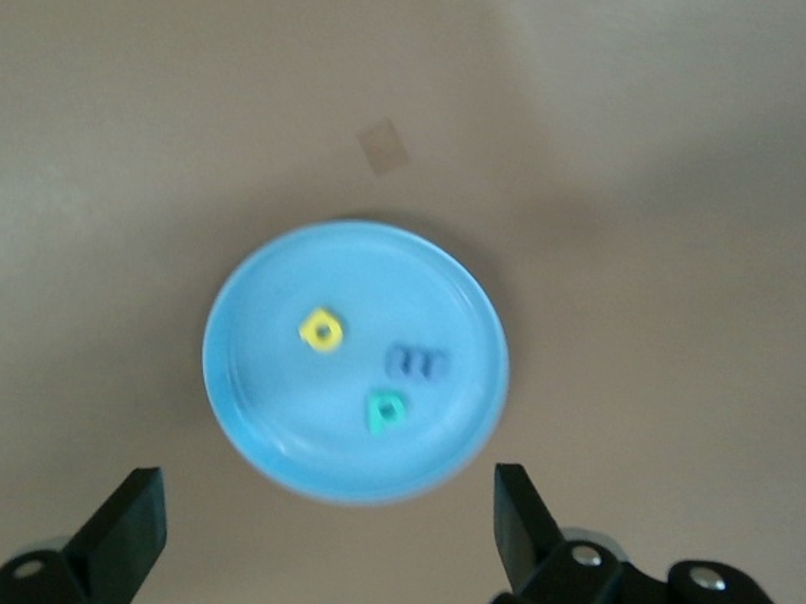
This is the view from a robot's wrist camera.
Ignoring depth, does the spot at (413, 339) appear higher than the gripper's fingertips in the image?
Yes.

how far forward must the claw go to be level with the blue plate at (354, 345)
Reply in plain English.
Approx. 21.5 cm.

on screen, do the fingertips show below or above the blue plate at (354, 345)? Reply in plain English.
In the image, the fingertips are below the blue plate at (354, 345).

